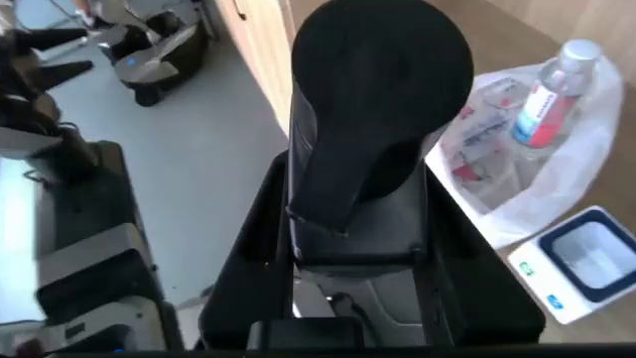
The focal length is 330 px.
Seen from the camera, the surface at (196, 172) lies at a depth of 153.5 cm.
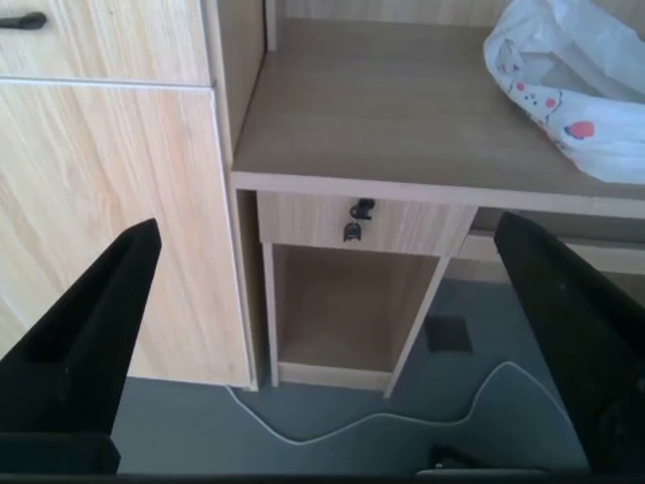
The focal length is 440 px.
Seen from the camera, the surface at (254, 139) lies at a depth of 59.0 cm.
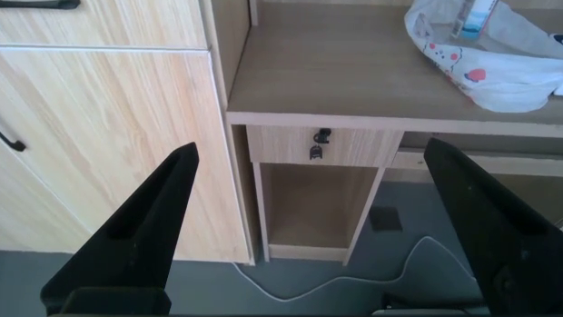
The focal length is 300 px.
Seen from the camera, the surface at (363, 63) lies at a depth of 61.5 cm.
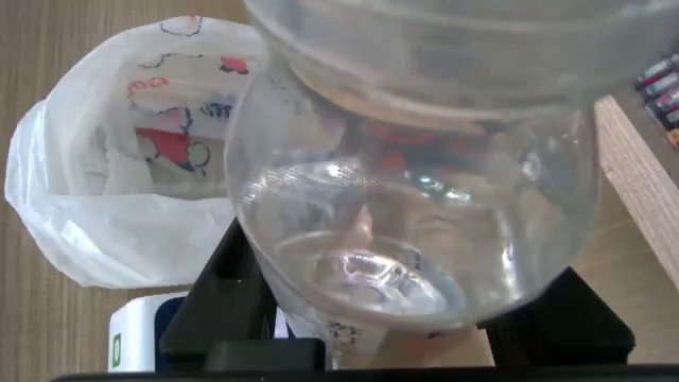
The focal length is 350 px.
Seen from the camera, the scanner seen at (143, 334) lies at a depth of 18.8 cm.
